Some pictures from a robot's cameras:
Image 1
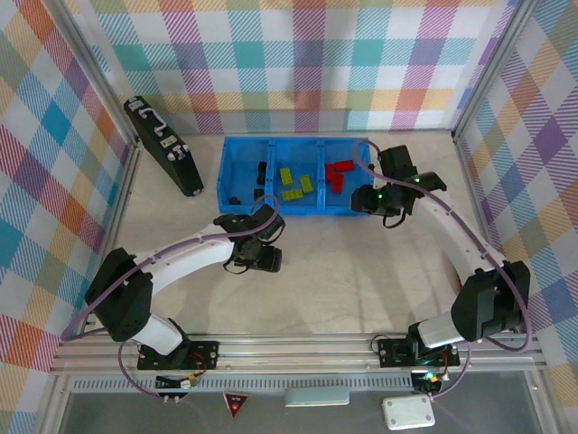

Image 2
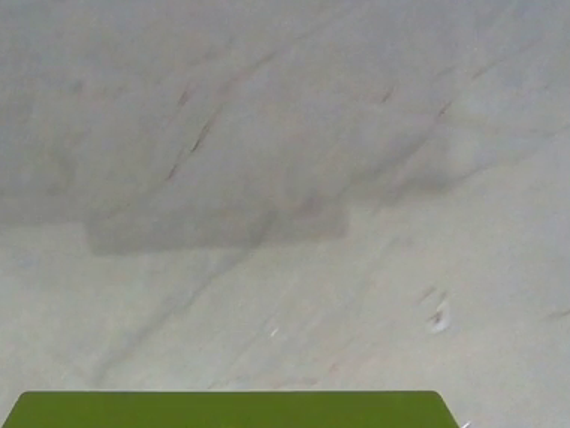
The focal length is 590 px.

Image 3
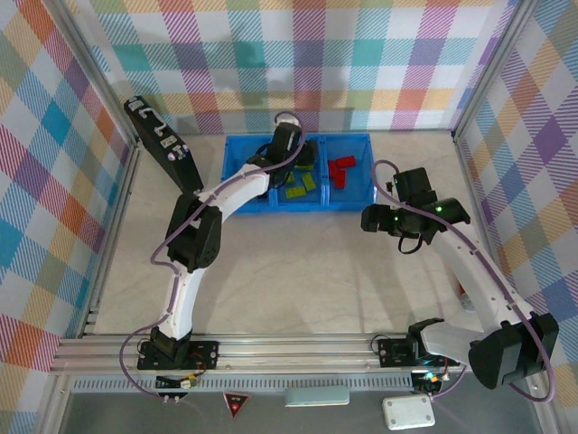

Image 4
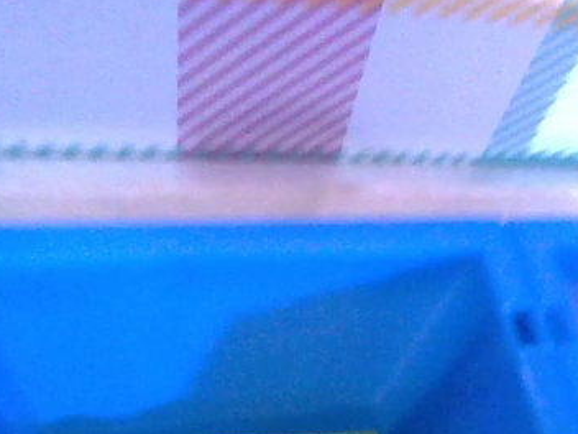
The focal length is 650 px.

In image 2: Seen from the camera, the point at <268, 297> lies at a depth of 154 millimetres.
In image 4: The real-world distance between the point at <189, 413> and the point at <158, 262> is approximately 92 millimetres.
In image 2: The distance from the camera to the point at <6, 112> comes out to 136 millimetres.
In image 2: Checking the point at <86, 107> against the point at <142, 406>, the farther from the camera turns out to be the point at <86, 107>.
